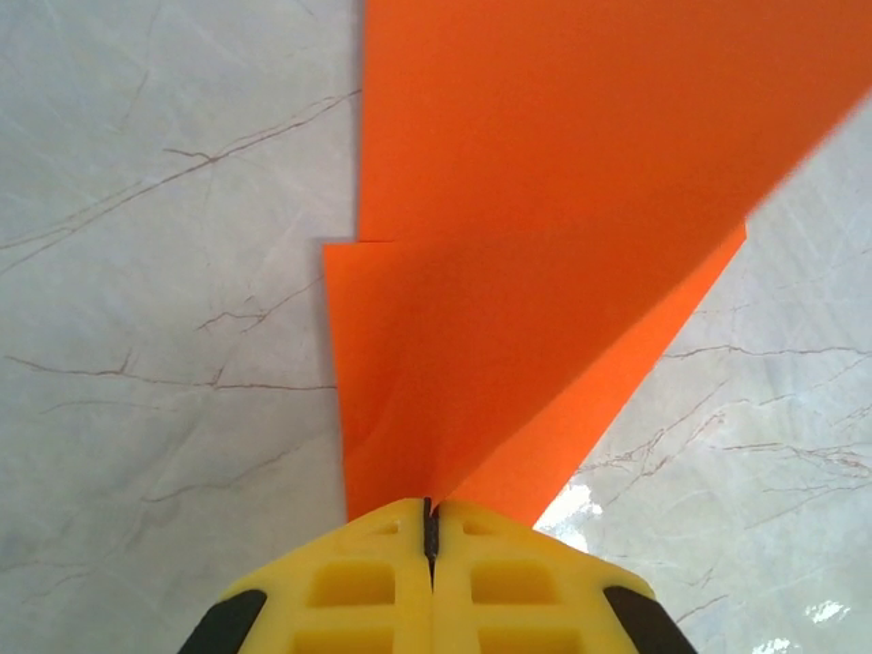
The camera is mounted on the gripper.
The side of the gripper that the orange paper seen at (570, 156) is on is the right.
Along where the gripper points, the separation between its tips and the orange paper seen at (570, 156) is 5.1 cm.
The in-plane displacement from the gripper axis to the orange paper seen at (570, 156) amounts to 3.0 cm to the right and 5.5 cm up.
